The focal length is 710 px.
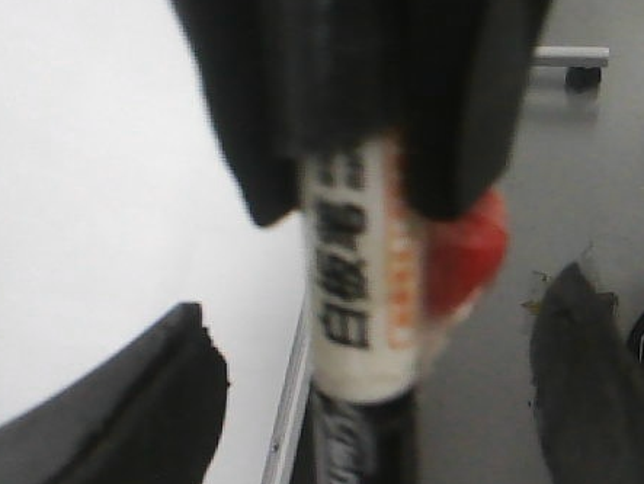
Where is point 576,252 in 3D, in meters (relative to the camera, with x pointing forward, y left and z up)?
(1.096, -0.398, -0.017)

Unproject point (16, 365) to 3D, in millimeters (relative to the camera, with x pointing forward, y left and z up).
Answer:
(343, 138, -55)

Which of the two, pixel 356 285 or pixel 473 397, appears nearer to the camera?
pixel 356 285

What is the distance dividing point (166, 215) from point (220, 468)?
0.457 ft

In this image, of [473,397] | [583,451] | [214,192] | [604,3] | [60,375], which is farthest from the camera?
[604,3]

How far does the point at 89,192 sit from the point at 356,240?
311 millimetres

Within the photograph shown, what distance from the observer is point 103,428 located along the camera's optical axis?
88 mm

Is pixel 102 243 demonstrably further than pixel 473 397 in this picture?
No

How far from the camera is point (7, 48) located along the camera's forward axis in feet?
1.117

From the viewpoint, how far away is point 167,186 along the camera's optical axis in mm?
384

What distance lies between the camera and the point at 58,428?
8.7 centimetres

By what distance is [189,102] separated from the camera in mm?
390

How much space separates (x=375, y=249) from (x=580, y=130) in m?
1.180

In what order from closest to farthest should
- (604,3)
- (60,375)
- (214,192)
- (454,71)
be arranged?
(454,71)
(60,375)
(214,192)
(604,3)

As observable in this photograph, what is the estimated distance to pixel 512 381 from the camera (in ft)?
3.480

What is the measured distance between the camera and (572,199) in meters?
1.126

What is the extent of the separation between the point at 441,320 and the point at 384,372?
0.012 meters

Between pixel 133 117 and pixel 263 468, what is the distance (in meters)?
0.207

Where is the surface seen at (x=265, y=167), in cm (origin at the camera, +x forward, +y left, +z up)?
(7.8, 0.6, 0.8)

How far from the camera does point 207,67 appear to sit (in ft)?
0.229

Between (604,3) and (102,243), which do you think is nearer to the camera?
(102,243)

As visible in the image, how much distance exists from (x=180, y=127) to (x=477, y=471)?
81.1cm

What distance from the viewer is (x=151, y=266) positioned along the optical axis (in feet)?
1.246
